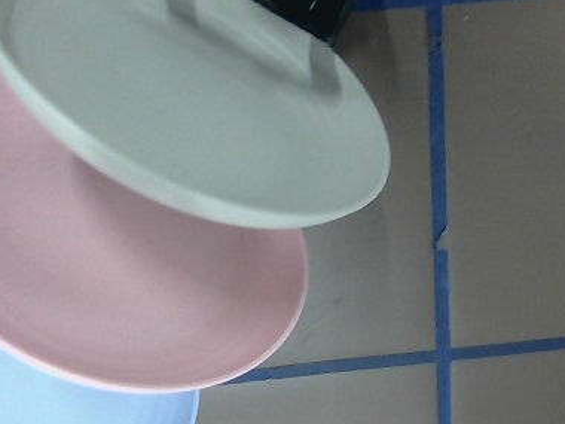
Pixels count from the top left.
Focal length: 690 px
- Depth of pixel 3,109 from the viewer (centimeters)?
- 32.2 cm
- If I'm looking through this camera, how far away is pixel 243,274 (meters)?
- 0.350 m
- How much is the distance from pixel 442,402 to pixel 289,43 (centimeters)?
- 27.6 cm
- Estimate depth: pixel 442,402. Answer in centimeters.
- 48.8 cm
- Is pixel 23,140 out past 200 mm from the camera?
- yep
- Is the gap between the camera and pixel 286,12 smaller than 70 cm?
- yep
